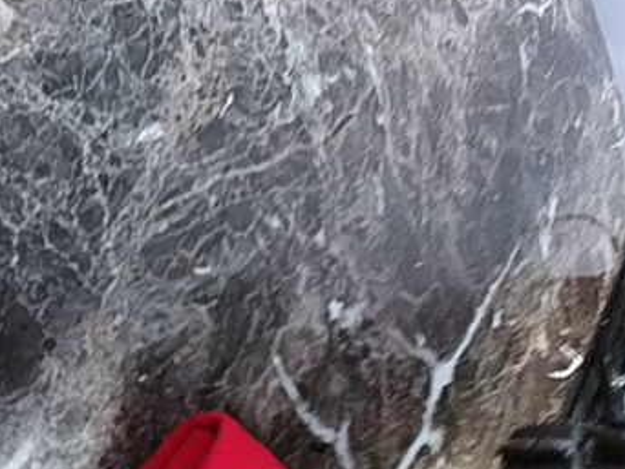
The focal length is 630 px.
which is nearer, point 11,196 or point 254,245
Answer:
point 11,196
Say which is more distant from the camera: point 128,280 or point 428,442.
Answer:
point 428,442
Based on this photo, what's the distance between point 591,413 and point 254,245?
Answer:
33.5cm
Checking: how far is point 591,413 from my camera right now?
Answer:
41.0cm
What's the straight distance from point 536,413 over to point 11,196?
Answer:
30.4cm
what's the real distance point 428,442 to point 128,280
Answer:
15.5cm
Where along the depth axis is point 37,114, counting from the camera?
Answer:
13.9cm
